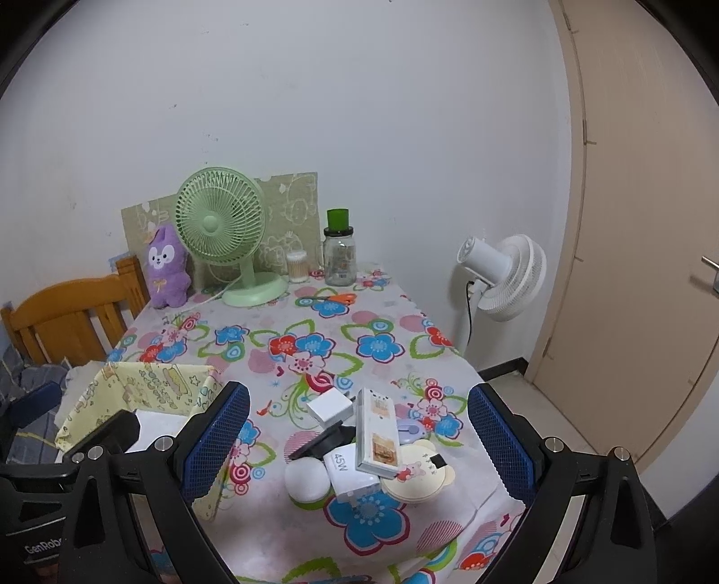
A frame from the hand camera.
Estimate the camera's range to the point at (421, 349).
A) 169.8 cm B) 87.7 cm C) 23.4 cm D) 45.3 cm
D) 45.3 cm
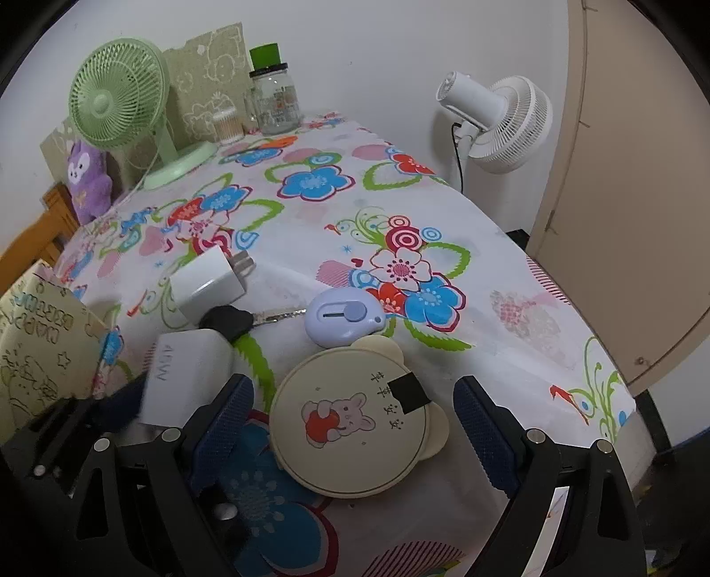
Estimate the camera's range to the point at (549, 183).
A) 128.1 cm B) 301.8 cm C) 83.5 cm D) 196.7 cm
C) 83.5 cm
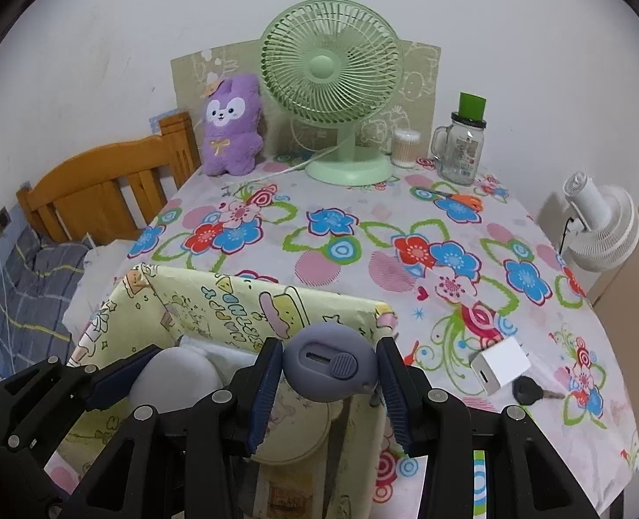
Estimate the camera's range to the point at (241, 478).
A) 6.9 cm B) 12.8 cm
B) 12.8 cm
